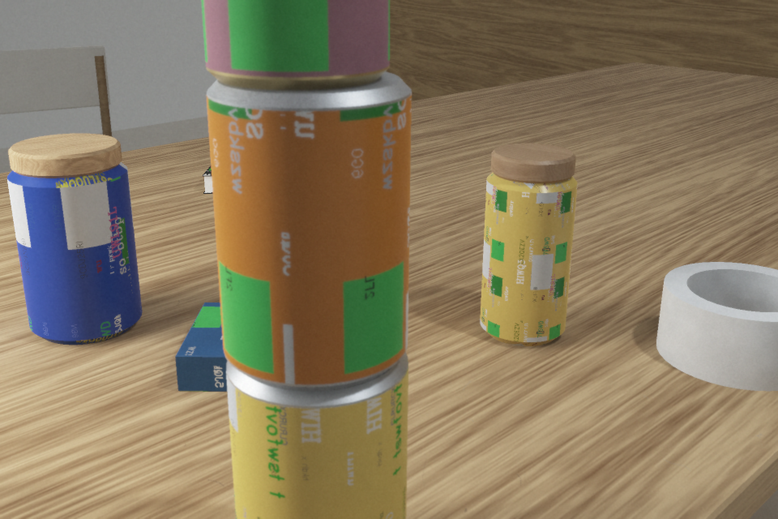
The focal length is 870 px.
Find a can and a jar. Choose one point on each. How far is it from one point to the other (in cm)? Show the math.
Can: pixel (312, 230), depth ≈ 29.6 cm
Jar: pixel (527, 242), depth ≈ 57.7 cm
Gap across the image ≈ 11.8 cm
Depth gap = 57.7 − 29.6 = 28.1 cm
Straight-line distance = √(gap across the image² + depth gap²) = √(11.8² + 28.1²) = 30.5 cm
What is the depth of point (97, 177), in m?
0.575
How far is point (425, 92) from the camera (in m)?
5.546
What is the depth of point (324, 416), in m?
0.322
